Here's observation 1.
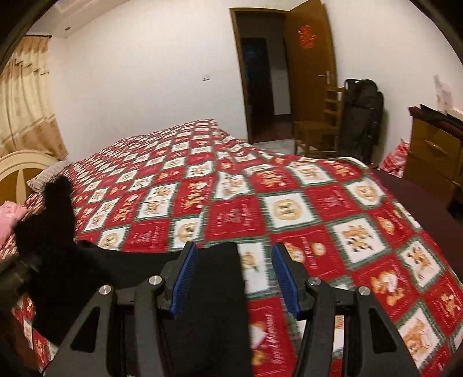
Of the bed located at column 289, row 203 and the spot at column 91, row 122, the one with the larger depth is the spot at column 91, row 122.
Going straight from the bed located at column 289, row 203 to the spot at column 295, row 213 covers 0.03 m.
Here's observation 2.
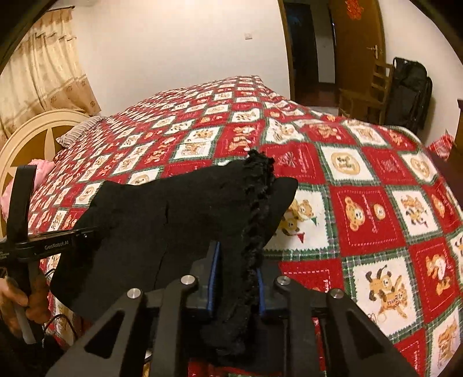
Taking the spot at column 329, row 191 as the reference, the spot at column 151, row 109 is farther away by 0.63 m.
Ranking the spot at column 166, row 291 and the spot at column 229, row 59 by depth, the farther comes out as the spot at column 229, row 59.
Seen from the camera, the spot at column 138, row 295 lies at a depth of 0.06 m.
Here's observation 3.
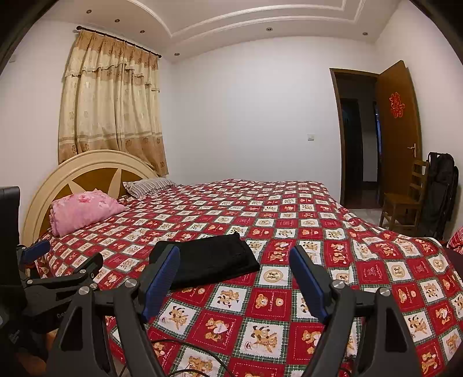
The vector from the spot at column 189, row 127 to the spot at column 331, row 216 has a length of 2.48 m.
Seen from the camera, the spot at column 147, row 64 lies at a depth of 1.75 m.
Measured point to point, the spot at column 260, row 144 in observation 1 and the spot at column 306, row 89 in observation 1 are 1.07 m apart.
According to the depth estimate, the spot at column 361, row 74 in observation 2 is 1.17 m from the camera.
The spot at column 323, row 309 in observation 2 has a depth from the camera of 0.06 m.
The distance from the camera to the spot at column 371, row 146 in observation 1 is 1.11 m.
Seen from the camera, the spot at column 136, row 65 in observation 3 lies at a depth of 1.59 m.
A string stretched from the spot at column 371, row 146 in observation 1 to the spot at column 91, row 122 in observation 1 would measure 3.20 m.
